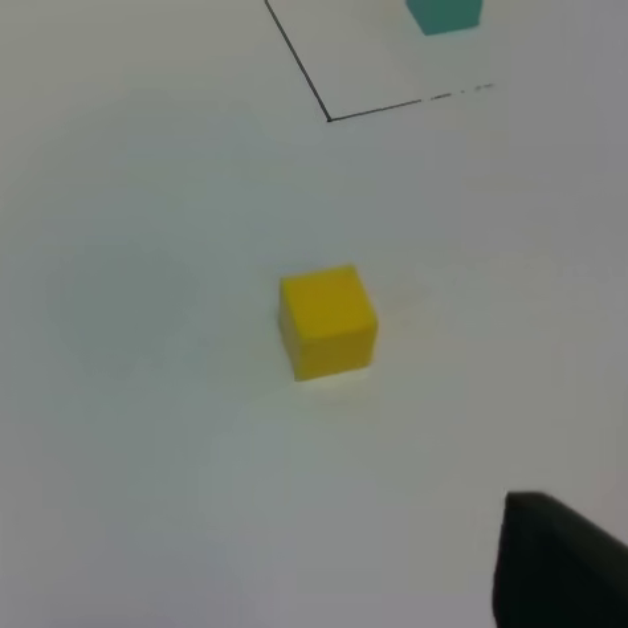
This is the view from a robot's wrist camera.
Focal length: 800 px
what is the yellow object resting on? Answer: It's sitting on a plain whitish surface.
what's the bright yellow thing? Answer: a plain cube-shaped block
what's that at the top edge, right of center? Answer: It's a green block, partly cut off by the frame.
Looking at the image, how far left or right of the fingertips is the yellow cube @ (327, 322)? Give it in inches. Leave out the unit. Use signs: + is right. Answer: 1.9
